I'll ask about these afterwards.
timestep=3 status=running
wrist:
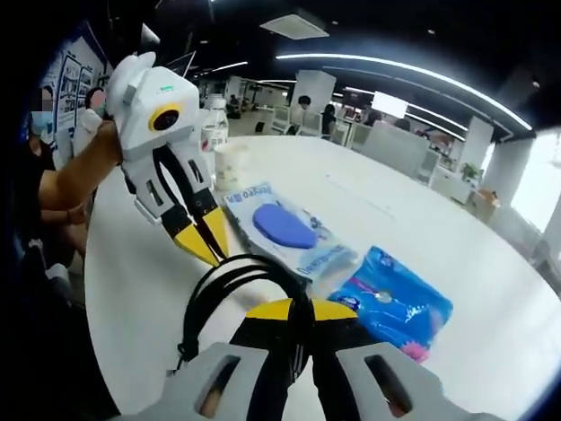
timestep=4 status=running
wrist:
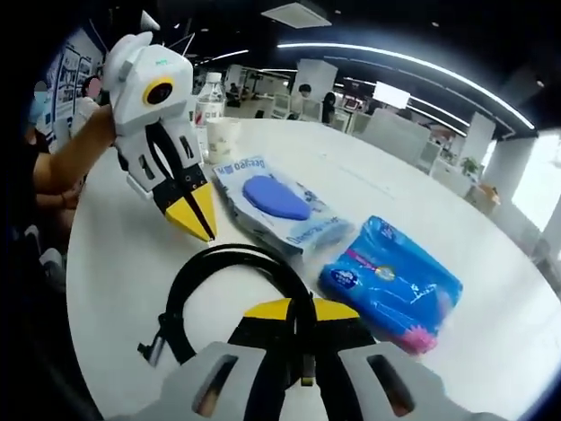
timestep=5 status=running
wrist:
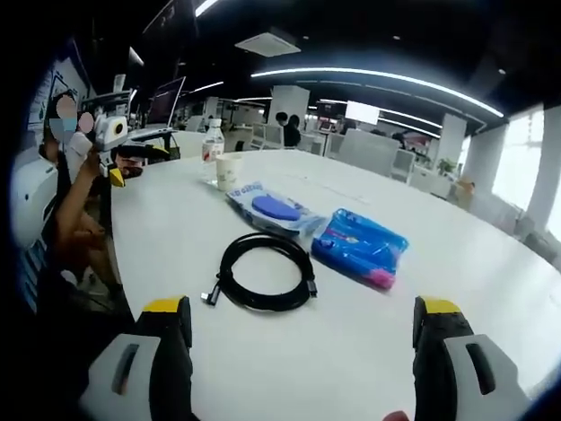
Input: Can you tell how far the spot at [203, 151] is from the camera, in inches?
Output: 18.3 inches.
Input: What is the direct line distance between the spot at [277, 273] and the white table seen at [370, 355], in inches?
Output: 6.1 inches.
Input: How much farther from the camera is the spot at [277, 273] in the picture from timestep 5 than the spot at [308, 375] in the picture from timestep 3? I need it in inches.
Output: 4.8 inches.
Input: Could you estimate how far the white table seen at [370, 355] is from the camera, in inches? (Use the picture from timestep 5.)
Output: 5.2 inches.
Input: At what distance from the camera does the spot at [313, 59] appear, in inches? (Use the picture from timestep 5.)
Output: 126.1 inches.
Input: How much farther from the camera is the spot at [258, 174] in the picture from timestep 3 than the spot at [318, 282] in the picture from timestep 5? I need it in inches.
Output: 9.2 inches.
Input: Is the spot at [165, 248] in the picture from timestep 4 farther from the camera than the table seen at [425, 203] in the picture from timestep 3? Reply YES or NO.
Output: NO.
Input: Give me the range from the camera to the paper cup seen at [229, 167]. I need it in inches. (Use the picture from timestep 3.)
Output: 13.1 inches.
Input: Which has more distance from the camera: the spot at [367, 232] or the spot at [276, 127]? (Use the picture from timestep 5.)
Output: The spot at [276, 127].
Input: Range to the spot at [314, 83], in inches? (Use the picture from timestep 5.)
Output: 172.6 inches.
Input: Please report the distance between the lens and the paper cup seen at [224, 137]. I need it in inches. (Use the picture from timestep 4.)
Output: 12.1 inches.
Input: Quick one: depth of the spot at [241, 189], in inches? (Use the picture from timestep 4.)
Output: 10.3 inches.
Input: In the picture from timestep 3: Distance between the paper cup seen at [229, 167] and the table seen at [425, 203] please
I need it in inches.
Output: 24.7 inches.
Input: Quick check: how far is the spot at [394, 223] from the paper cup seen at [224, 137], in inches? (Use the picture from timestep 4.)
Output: 13.0 inches.
